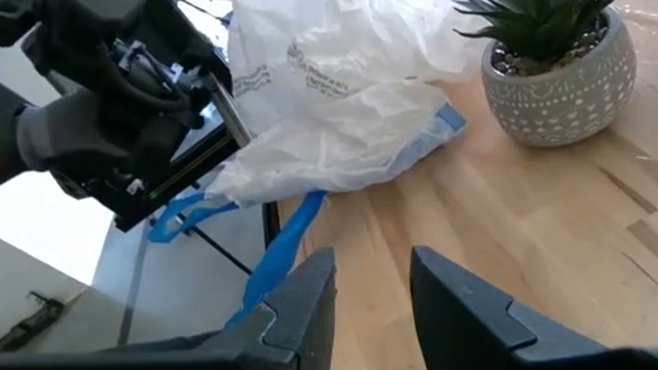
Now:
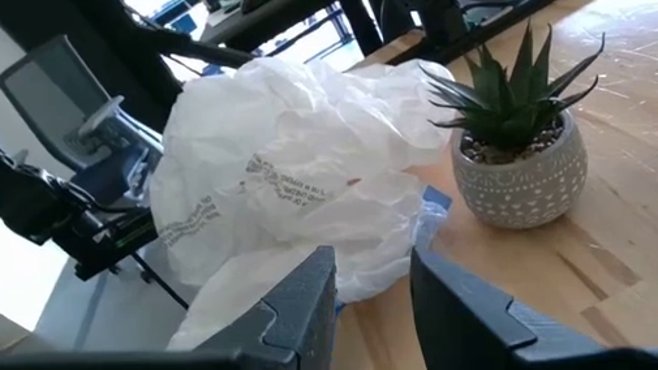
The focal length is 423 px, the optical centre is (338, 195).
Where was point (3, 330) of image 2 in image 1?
[64, 285]
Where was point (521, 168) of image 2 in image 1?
[560, 77]
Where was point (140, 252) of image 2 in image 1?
[174, 200]
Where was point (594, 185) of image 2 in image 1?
[643, 92]
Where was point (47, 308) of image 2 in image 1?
[100, 262]
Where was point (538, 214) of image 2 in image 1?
[579, 127]
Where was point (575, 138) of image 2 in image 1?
[622, 38]
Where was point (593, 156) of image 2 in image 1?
[642, 61]
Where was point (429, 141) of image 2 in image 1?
[456, 59]
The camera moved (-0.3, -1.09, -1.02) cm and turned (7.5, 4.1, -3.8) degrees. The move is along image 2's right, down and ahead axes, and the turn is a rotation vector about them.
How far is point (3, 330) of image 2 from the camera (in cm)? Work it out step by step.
Same point in image 1: (64, 285)
Lens distortion: small
Without the rotation = (64, 285) rotated by (-7.5, -4.1, 3.8) degrees = (0, 330)
Disparity in x = 0 − 3 = -3 px, too small to triangulate
Depth by eye ≈ 218.8 cm
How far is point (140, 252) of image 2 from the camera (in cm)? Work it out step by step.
Same point in image 1: (174, 200)
Lens distortion: small
Without the rotation = (174, 200) rotated by (-7.5, -4.1, 3.8) degrees = (135, 244)
Disparity in y = 244 − 252 = -8 px, too small to triangulate
Depth by eye ≈ 63.5 cm
